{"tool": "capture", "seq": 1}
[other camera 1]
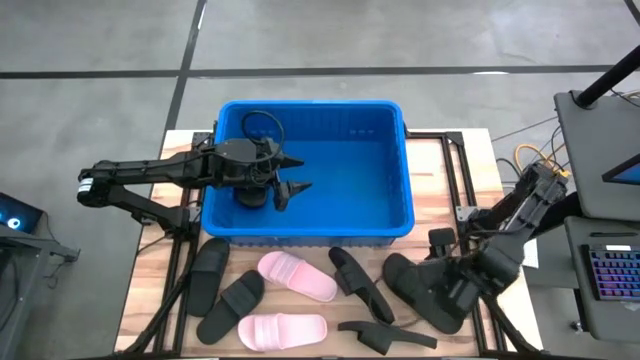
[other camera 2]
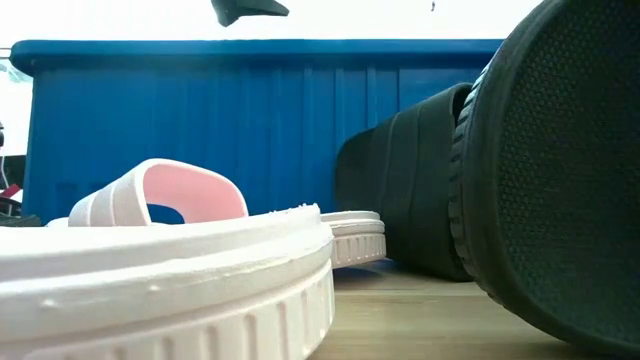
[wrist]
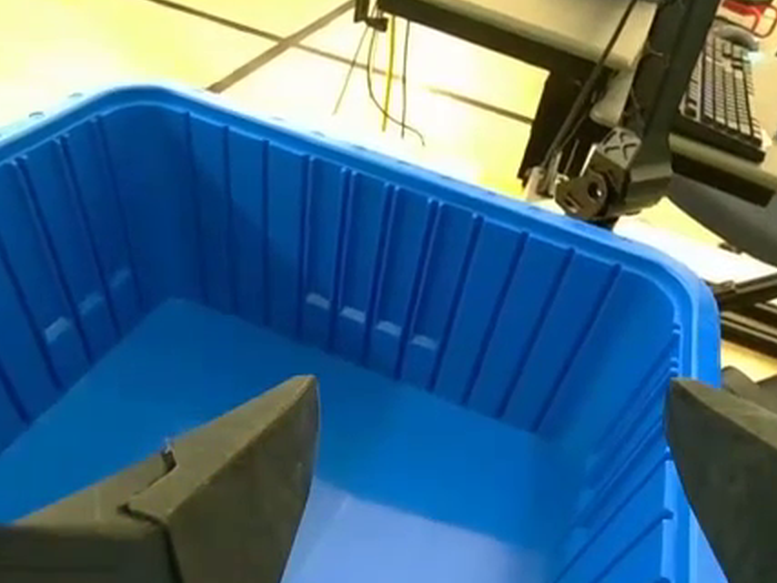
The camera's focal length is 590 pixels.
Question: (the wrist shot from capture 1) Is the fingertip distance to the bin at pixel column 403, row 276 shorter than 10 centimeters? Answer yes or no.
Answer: no

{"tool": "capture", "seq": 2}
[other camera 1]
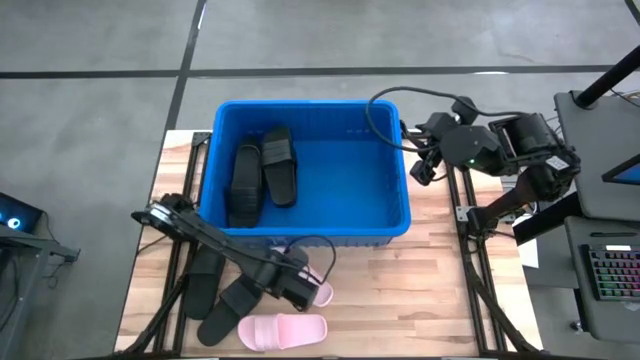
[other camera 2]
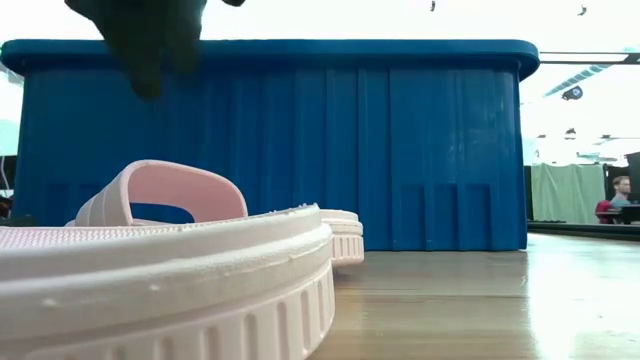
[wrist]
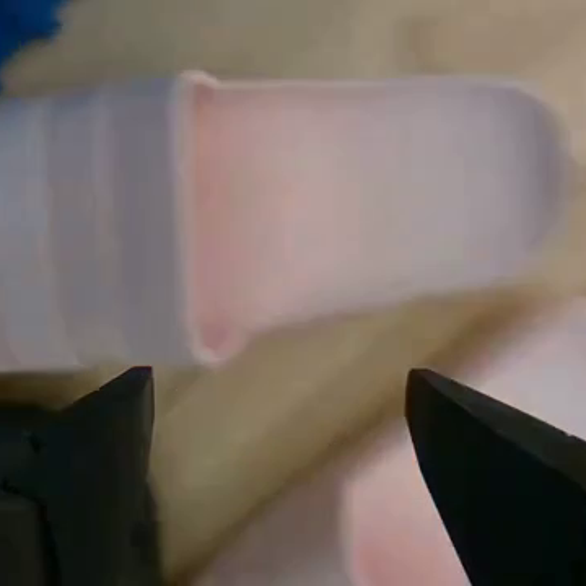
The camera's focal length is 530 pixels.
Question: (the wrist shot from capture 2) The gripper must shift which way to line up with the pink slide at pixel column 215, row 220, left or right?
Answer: left

